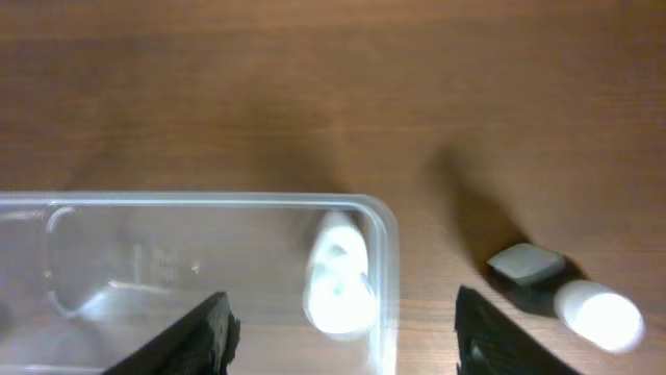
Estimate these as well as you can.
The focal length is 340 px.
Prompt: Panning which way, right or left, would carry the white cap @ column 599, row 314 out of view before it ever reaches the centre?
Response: Left.

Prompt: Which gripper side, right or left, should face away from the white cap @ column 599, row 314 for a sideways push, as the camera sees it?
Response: Left.

